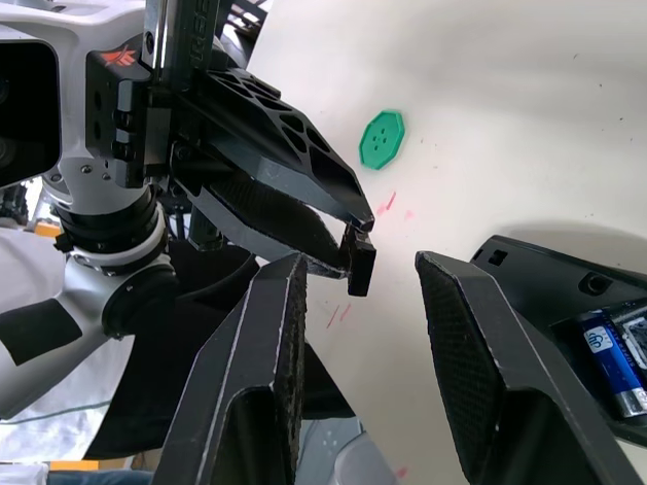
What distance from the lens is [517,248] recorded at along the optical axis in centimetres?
17.6

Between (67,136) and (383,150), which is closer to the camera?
(67,136)

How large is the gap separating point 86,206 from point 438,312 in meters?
0.219

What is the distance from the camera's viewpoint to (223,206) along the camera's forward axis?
12.3 centimetres

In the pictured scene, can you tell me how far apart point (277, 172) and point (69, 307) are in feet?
0.905

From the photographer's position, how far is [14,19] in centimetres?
11.7

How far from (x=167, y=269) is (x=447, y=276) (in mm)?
279

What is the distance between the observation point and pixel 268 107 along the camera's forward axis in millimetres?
120

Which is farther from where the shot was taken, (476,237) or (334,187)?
(476,237)

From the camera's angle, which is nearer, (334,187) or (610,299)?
(334,187)

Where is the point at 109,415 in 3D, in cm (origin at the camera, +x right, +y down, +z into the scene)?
(-34.7, 28.0, 63.7)

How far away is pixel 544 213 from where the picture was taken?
191 mm

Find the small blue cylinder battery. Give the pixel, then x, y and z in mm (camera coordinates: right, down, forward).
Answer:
[610, 352], at (103, 40, 142)

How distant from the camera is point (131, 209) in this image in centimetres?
25.0

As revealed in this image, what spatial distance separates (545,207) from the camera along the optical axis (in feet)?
0.627

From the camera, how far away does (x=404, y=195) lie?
0.895 ft

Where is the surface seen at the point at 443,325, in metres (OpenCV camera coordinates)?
(0.024, 0.017, 0.081)

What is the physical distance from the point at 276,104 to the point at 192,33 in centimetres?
3.2
